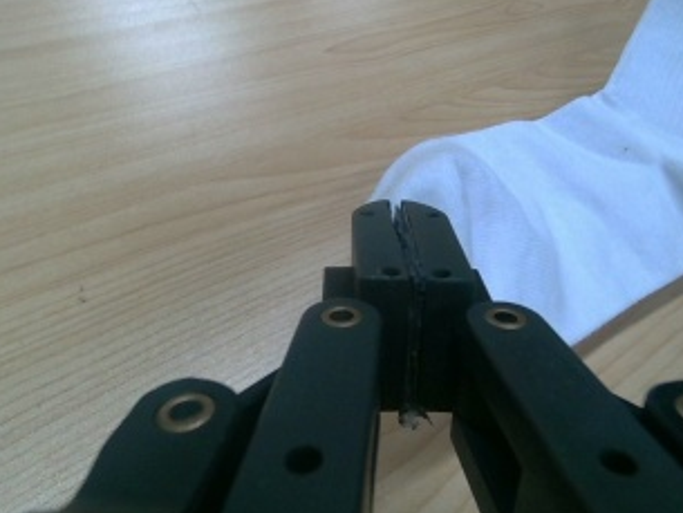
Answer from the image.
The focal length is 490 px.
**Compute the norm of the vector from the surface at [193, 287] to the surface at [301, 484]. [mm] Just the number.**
126

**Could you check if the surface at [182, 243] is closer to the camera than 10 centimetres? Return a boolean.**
false

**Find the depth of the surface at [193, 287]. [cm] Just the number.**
16.6

